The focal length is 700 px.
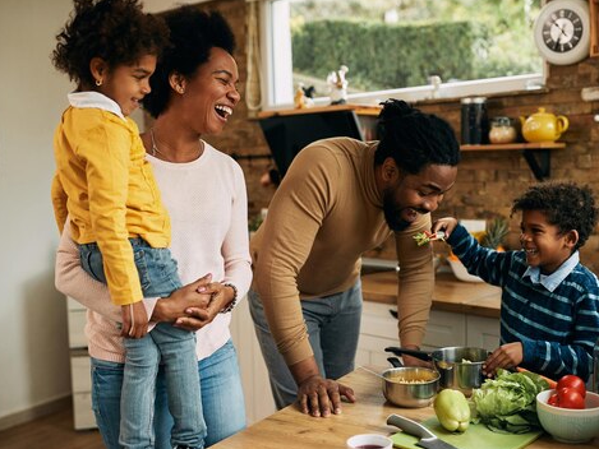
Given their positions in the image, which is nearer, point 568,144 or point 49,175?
point 568,144

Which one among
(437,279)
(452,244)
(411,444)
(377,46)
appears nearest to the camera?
(411,444)

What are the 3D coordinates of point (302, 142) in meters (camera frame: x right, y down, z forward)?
(0.01, -0.44, 3.74)

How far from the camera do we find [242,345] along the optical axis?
359 cm

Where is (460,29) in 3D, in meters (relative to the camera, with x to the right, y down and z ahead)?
(0.78, -0.95, 3.43)

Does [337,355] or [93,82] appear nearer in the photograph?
[93,82]

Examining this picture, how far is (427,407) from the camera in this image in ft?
5.00

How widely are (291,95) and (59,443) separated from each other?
91.8 inches

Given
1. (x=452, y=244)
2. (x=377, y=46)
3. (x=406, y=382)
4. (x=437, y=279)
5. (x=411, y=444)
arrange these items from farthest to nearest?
(x=377, y=46)
(x=437, y=279)
(x=452, y=244)
(x=406, y=382)
(x=411, y=444)

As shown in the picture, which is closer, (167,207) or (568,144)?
(167,207)

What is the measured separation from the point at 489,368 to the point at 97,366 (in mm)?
915

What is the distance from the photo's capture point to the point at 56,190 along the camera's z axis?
1.69 meters

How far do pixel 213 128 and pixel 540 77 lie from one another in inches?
75.5

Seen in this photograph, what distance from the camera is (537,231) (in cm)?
193

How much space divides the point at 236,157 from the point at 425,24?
1.39 metres

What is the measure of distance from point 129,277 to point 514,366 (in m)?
0.90

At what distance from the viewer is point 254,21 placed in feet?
13.5

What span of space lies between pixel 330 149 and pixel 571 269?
73 cm

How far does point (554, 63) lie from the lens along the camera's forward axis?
9.61 ft

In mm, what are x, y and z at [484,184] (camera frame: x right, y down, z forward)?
(853, -185, 3235)

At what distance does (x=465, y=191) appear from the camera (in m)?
3.31

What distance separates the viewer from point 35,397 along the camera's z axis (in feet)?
13.7

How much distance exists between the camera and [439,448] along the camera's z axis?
4.18 feet
